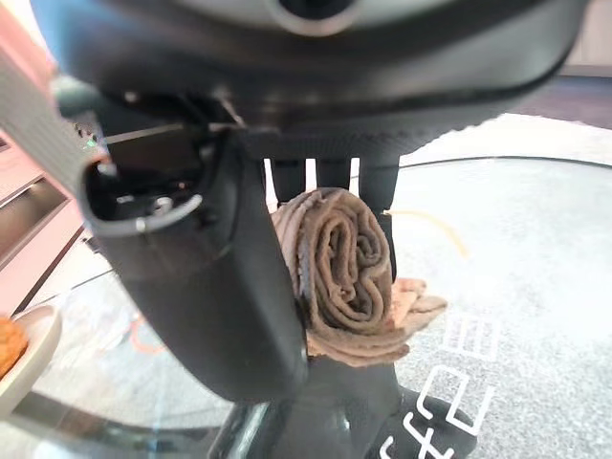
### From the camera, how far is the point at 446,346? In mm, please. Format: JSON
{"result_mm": 148}

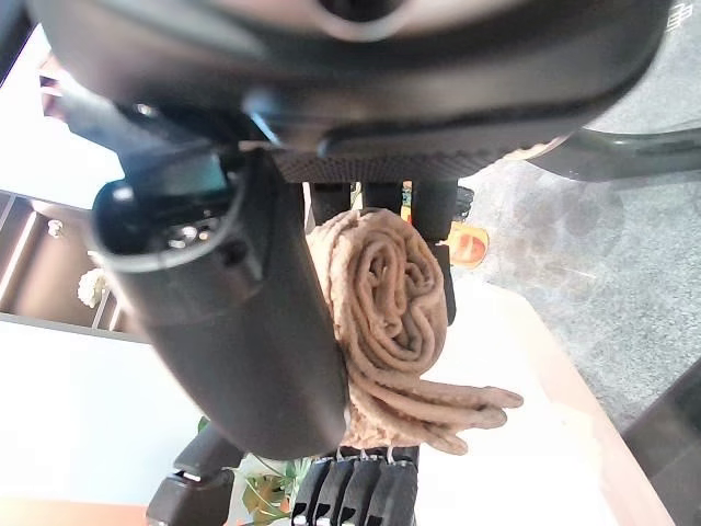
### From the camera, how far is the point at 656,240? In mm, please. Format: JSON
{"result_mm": 577}

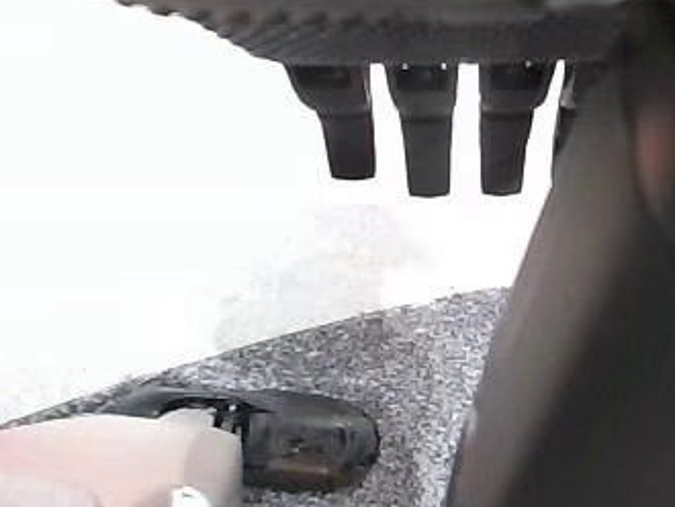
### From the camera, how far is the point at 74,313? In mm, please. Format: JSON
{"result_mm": 549}

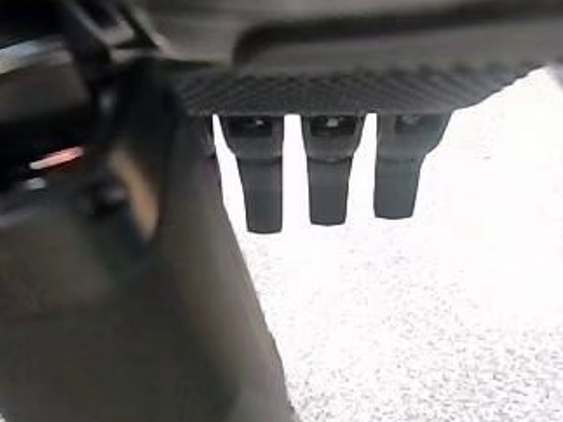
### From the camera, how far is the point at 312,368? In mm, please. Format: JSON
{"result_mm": 550}

